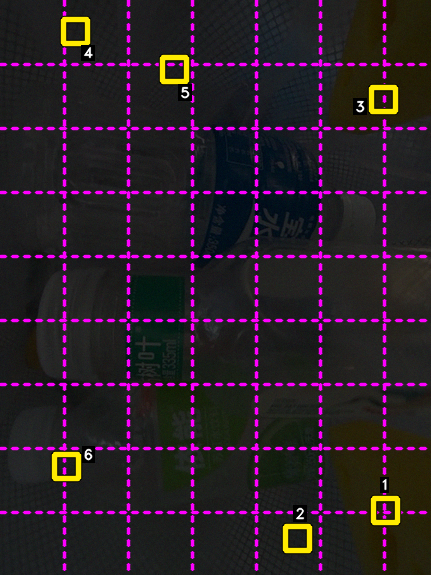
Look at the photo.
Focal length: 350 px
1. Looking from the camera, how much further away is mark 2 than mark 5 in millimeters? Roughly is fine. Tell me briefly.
Approximately 43 millimetres.
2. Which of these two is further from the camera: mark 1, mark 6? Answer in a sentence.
It would be mark 6.
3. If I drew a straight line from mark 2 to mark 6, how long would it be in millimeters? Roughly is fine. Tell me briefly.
roughly 216 millimetres
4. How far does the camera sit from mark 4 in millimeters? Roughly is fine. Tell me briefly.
Looks like 242 millimetres.
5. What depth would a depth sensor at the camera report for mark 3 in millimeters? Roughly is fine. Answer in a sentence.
I'd estimate 77 millimetres.
